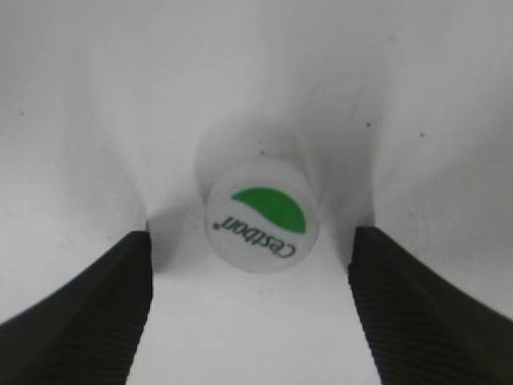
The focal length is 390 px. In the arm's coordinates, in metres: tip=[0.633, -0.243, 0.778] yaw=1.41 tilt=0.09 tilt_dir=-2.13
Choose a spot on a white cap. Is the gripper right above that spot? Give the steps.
White cap: at (261, 214)
Where the gripper would land: (254, 260)
Offset right in the picture ≈ 0.003 m
Offset up in the picture ≈ 0.028 m
Picture right, in the arm's axes = (cos(yaw), sin(yaw)) = (cos(1.41), sin(1.41)) = (0.160, 0.987)
Picture up, in the arm's axes = (-sin(yaw), cos(yaw)) = (-0.987, 0.160)
Move = offset right * picture right + offset up * picture up = 0.003 * (0.160, 0.987) + 0.028 * (-0.987, 0.160) = (-0.027, 0.007) m
Target = tip + move = (0.633, -0.243) + (-0.027, 0.007) = (0.606, -0.236) m
Distance to move = sqrt((-0.027)^2 + 0.007^2) = 0.028 m
Lined up (within 0.02 m)? 0.028 >= 0.02, so no
